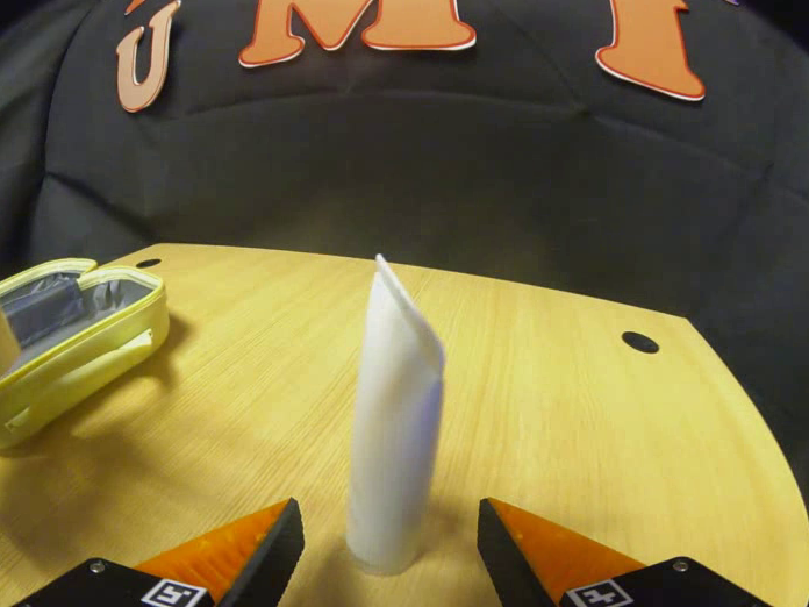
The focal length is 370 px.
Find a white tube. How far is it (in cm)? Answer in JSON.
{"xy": [401, 364], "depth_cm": 10.5}
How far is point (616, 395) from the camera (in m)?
0.29
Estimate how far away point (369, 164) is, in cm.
45.4
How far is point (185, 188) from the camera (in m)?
0.56
